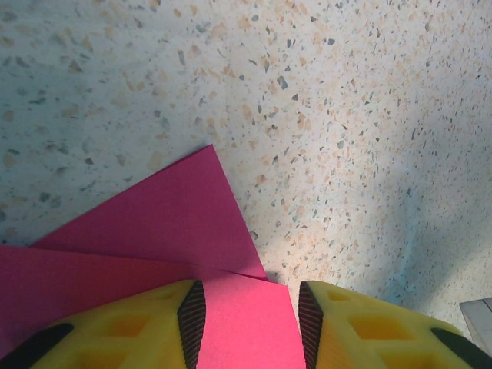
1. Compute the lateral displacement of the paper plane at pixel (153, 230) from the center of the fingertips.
Left by 2.6 centimeters.
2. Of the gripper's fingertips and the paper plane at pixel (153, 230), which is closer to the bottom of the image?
The gripper's fingertips.
